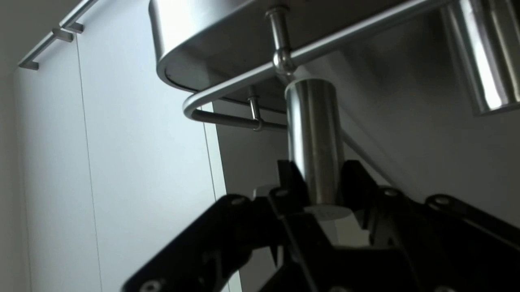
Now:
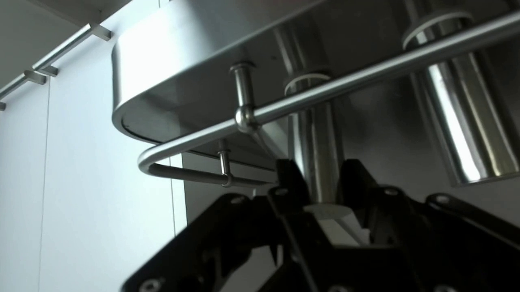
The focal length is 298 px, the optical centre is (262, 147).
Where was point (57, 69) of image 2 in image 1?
[83, 26]
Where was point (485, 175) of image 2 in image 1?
[506, 102]
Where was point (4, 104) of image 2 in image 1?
[37, 64]
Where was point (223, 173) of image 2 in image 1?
[254, 118]
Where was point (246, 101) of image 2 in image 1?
[282, 45]
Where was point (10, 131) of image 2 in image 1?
[47, 89]
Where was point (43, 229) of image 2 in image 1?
[92, 177]
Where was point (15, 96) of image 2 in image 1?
[46, 55]
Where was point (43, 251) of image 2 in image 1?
[95, 196]
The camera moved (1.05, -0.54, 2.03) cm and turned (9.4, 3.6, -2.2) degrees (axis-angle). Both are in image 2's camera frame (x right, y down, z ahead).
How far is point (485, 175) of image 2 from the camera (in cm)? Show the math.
Same point in image 1: (506, 102)
Lens distortion: small
Without the rotation = (506, 102) rotated by (-9.4, -3.6, 2.2) degrees = (475, 161)
Shift in y = 161 - 175 = -14 px
Pixels from centre = 161 - 147 = 14 px
Depth = (focal length · move down - pixels from centre · move ahead) / shift = (298 · (-0.54) - 14 · 2.03) / (-14) = (-160.92 - 28.42) / (-14) = -189.34 / (-14) = 13.5 cm
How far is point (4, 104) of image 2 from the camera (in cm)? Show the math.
Same point in image 1: (37, 64)
Lens distortion: small
Without the rotation = (37, 64) rotated by (-9.4, -3.6, 2.2) degrees = (17, 103)
Shift in x = 17 - 4 = 13 px
Pixels from centre = 17 - 262 = -245 px
Depth = (focal length · move right - pixels from centre · move ahead) / shift = (298 · 1.05 - (-245) · 2.03) / 13 = (312.9 - (-497.35)) / 13 = 810.25 / 13 = 62.3 cm
